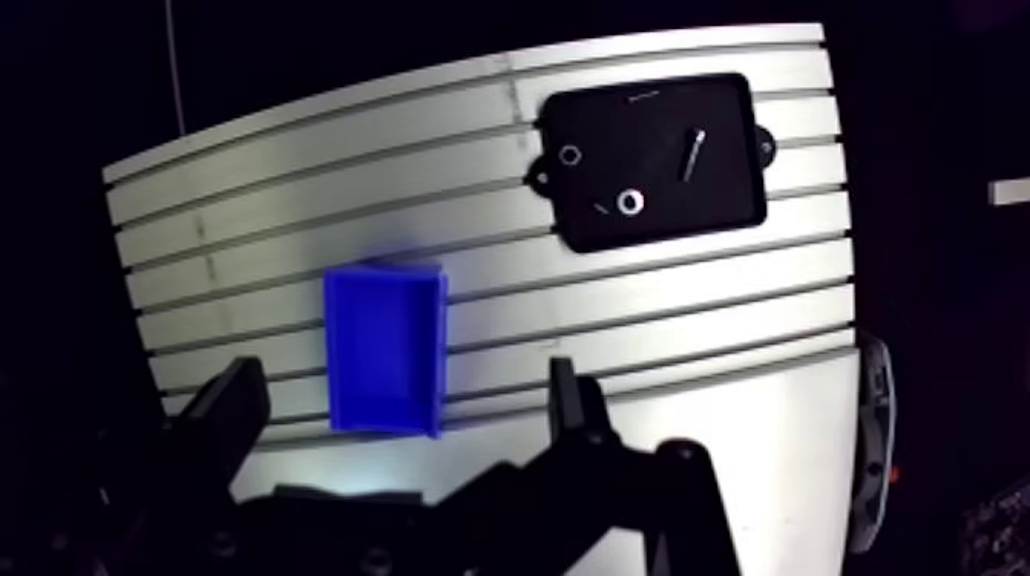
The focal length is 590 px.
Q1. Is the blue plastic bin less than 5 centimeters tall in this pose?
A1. Nope

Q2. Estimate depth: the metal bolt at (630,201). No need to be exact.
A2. Close to 54 centimeters.

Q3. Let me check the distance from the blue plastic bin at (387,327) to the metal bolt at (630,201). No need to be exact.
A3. 26 centimeters

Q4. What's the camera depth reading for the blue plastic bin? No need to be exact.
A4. Depth: 57 centimeters.

